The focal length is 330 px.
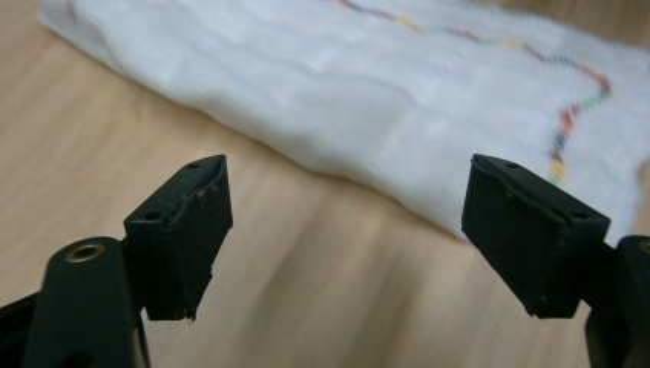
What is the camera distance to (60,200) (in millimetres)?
139

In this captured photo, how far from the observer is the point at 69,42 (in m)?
0.177

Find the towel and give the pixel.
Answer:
(368, 85)

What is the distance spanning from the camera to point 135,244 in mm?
67

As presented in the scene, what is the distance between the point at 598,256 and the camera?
0.066 m

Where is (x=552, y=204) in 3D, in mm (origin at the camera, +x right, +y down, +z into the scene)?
(47, 4, 67)

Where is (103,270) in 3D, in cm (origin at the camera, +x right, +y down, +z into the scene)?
(-4.1, 1.6, 6.1)

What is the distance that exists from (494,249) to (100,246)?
3.56 inches

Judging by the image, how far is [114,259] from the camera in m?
0.064

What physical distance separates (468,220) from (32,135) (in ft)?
0.612

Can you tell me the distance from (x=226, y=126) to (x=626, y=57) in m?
0.216

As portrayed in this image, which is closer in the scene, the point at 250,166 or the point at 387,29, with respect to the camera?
the point at 250,166

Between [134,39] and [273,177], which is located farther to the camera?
[134,39]

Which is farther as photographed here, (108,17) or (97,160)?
(108,17)

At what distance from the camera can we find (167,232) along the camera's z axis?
6.7 cm

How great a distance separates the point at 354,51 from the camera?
0.174 metres

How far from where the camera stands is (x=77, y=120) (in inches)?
6.14

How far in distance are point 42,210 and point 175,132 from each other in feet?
0.204
